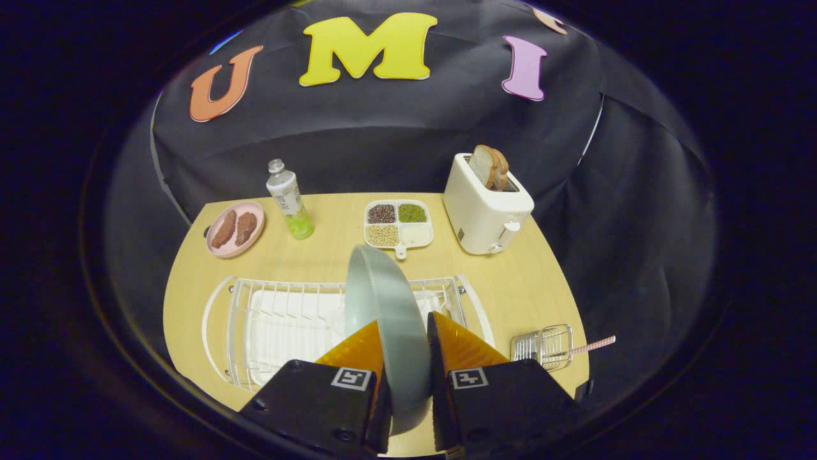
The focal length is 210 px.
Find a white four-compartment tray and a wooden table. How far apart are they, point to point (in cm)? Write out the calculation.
White four-compartment tray: at (399, 223), depth ~ 51.3 cm
Wooden table: at (307, 259), depth ~ 42.2 cm
Difference in the image plane ~ 22.7 cm
Depth difference = 51.3 - 42.2 = 9.1 cm
Total distance = sqrt(difference in the image plane**2 + depth difference**2) = sqrt(22.7**2 + 9.1**2) = 24.5 cm
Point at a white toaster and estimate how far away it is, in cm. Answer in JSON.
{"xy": [487, 207], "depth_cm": 37.0}
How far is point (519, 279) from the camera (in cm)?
43.6
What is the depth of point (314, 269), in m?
0.41
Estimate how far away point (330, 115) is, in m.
0.46
